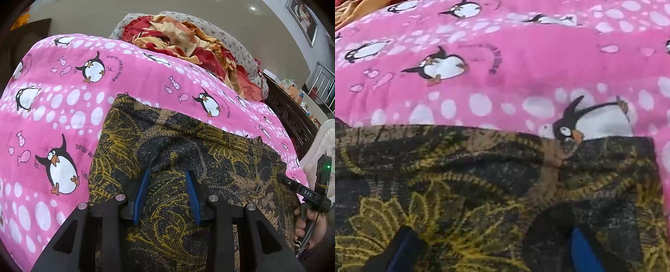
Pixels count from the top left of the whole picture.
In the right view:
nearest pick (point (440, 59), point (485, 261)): Point (485, 261).
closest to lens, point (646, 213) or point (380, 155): Point (646, 213).
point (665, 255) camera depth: 83 mm.
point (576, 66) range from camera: 152 mm.
